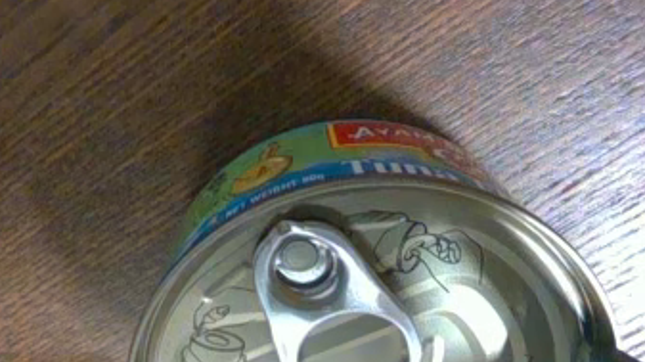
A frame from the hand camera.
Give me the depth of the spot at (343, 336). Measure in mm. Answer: The spot at (343, 336) sits 96mm from the camera.
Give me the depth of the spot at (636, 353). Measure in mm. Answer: The spot at (636, 353) sits 137mm from the camera.
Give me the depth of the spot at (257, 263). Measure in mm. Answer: The spot at (257, 263) sits 91mm from the camera.
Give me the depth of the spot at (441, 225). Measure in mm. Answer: The spot at (441, 225) sits 92mm from the camera.
